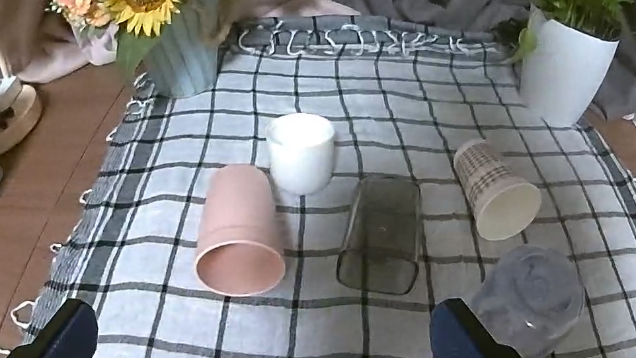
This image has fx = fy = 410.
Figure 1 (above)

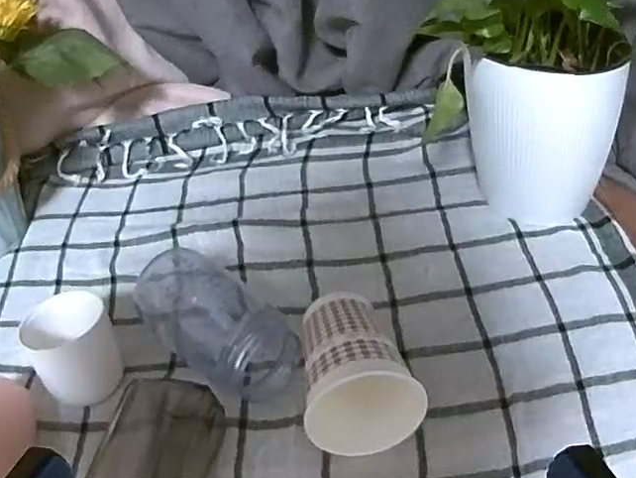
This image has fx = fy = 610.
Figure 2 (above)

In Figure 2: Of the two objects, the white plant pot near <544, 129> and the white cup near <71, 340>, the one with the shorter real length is the white cup.
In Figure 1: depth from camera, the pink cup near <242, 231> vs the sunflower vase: closer
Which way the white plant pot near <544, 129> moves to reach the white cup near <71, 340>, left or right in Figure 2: left.
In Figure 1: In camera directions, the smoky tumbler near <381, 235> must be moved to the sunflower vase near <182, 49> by 22 centimetres to the left, 23 centimetres up and 13 centimetres forward.
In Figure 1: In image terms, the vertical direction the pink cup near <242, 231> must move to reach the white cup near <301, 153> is up.
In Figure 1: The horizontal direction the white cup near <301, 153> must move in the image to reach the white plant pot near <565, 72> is right.
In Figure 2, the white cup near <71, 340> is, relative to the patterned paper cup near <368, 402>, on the left.
